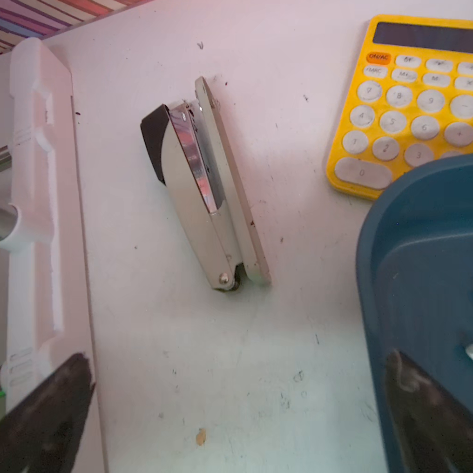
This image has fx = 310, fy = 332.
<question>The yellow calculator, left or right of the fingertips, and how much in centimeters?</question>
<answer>right by 12.1</answer>
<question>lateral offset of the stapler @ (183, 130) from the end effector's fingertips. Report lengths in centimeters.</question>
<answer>left by 4.1</answer>
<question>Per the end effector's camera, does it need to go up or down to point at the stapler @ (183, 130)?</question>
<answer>up</answer>
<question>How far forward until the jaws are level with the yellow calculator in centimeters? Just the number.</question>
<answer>15.3</answer>
